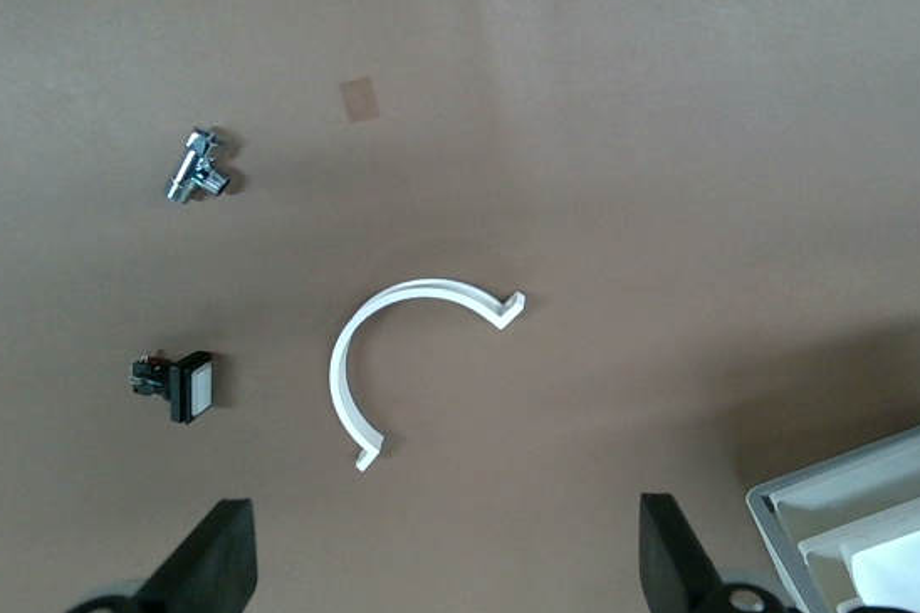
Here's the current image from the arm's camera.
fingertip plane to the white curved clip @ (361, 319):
34.2 cm
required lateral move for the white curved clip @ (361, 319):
Left
